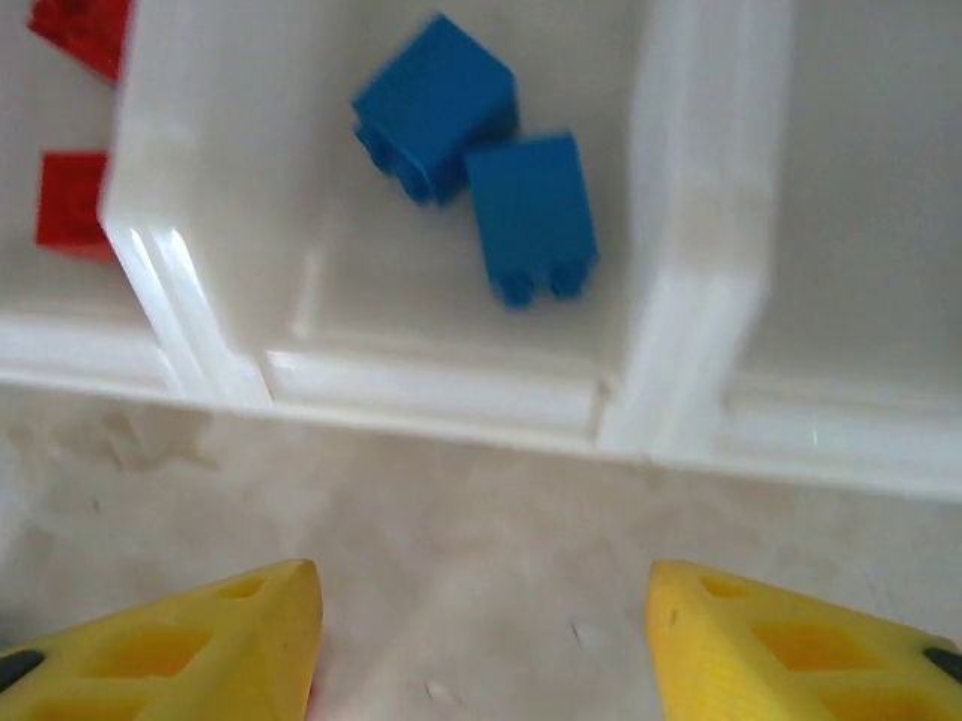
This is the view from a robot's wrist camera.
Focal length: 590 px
[request] Using only one horizontal arrow key, which one, left or right, walks a crosshair from the blue lego at pixel (442, 98) onto the red lego at pixel (68, 226)? Answer in JSON.
[reply] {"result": "left"}
[request] Quick one: tapping the blue lego at pixel (442, 98) to move it farther from the red lego at pixel (68, 226). left or right side, as seen in the image? Answer in JSON.
[reply] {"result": "left"}
